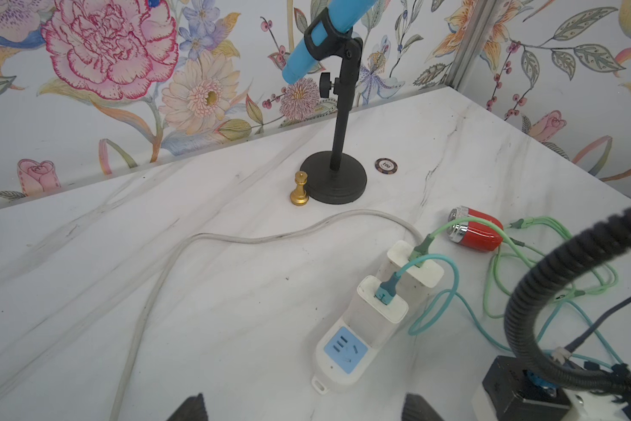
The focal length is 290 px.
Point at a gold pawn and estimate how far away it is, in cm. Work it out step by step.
Pixel: (299, 189)
Edge pixels: (299, 171), (299, 205)
Size in the image = 205 - 171 = 34 px
True size ~ 4.9 cm
Depth = focal length * true size / size in the image = 290 * 4.9 / 34 = 41.8 cm
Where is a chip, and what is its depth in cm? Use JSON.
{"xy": [386, 166], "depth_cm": 51.4}
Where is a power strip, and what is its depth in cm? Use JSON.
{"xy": [343, 354], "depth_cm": 28.5}
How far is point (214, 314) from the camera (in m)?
0.33
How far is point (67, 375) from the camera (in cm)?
28.1
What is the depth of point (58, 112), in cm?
38.9
